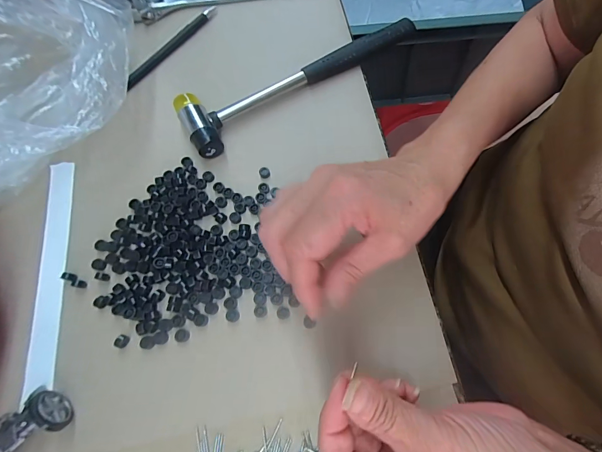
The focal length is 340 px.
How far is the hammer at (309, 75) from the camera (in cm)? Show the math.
Opposite edges: (176, 112), (415, 30)
True span across the line of sight ~ 24.4 cm
Span in pixels = sqrt((415 - 176)**2 + (112 - 30)**2) = 253 px
Distance from the camera = focal length * true span / span in pixels = 340 * 24.4 / 253 = 32.8 cm
